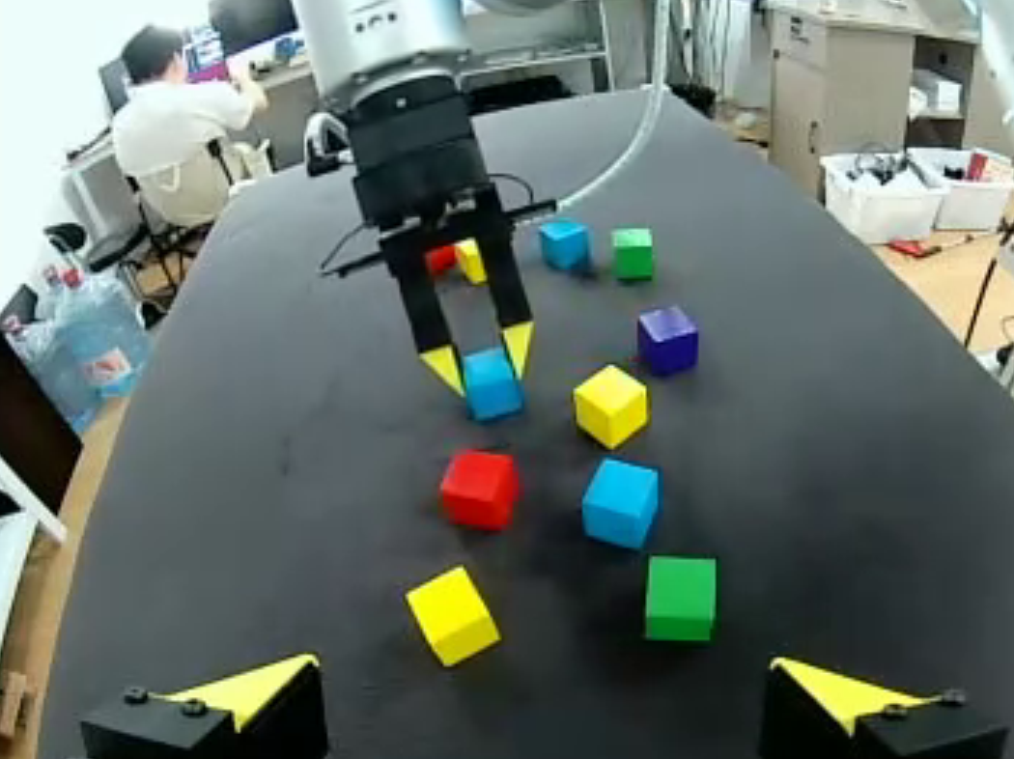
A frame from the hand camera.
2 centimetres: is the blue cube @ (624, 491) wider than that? Yes
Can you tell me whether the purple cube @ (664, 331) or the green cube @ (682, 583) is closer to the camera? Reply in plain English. It looks like the green cube is nearer.
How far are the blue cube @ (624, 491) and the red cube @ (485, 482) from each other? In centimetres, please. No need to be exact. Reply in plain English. Somewhere around 7 centimetres.
